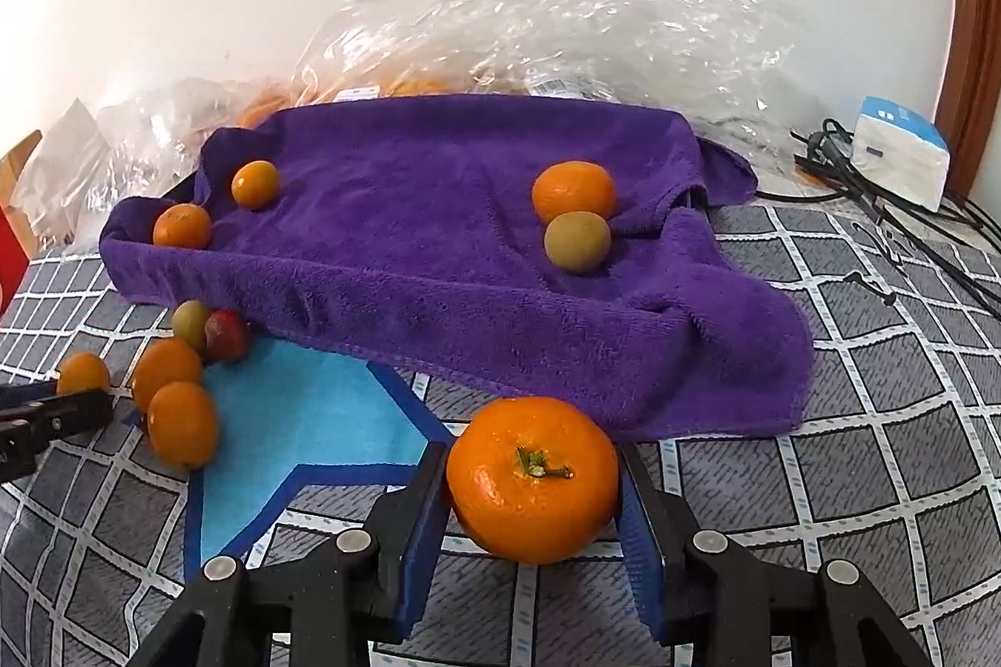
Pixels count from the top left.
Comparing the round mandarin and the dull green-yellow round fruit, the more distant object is the dull green-yellow round fruit.
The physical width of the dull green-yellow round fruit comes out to 3 cm.
